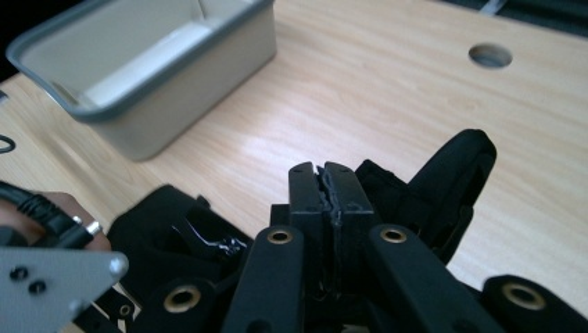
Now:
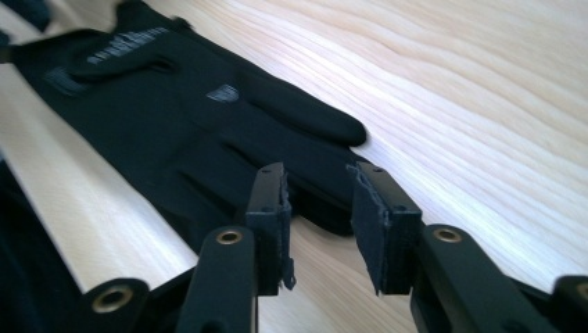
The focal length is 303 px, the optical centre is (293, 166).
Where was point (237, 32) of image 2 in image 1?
[228, 194]
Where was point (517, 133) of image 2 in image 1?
hidden
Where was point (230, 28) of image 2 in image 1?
[222, 190]
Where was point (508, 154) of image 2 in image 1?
hidden
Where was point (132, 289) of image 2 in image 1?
on the gripper
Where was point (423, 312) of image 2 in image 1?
on the gripper
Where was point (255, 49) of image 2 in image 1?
[242, 209]
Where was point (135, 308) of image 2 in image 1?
on the gripper
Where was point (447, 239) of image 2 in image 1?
on the gripper
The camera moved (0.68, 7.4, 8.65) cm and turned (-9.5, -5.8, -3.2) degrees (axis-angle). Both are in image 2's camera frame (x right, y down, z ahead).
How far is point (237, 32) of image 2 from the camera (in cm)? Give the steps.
In image 1: (228, 194)
Lens distortion: small
Corrected for the turn = (228, 194) rotated by (9.5, 5.8, 3.2) degrees = (260, 141)
Parallax in y = 141 − 32 = 109 px
Pixels from centre = 141 − 166 = -25 px
Depth = (focal length × move down − pixels from centre × move ahead) / parallax = (303 × 7.4 − (-25) × 8.65) / 109 = (2242.2 − (-216.25)) / 109 = 2458.45 / 109 = 22.6 cm
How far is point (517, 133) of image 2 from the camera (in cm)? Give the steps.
In image 1: hidden, so can't triangulate
Depth ≈ 16.0 cm
